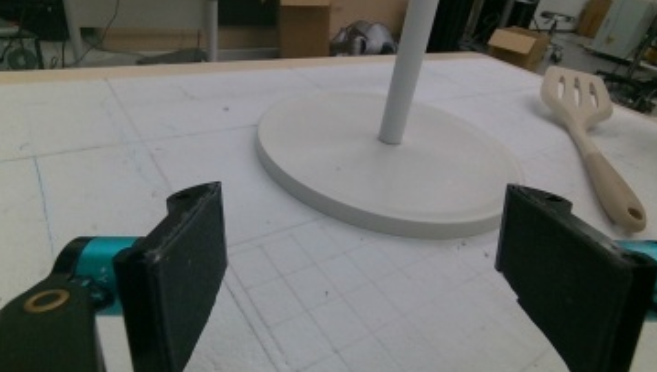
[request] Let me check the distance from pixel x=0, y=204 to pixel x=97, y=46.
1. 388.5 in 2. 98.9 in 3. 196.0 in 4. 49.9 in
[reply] 2
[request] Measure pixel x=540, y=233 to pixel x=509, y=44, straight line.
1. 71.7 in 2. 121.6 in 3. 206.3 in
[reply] 2
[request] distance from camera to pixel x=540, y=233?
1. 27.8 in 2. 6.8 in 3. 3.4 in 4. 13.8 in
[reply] 3
